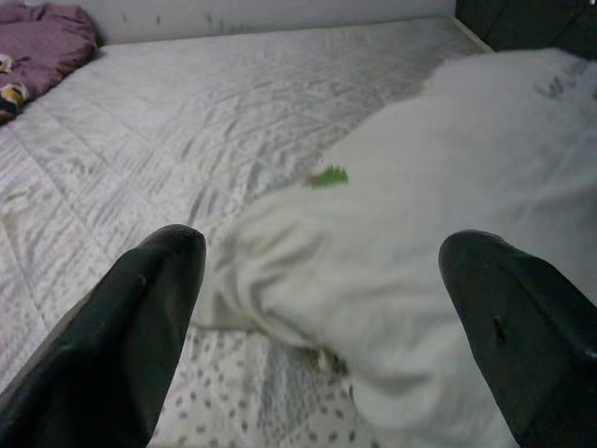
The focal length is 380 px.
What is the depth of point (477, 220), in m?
0.295
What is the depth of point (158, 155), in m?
0.722
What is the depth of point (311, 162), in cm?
65.8
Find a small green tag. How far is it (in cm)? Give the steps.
Position in the image: (327, 176)
Edge pixels: (305, 180), (346, 172)
Span in pixels = √((346 − 305)² + (180 − 172)²) = 42 px
True span ≈ 4.3 cm
Depth = focal length × true span / span in pixels = 380 × 4.3 / 42 = 38.9 cm
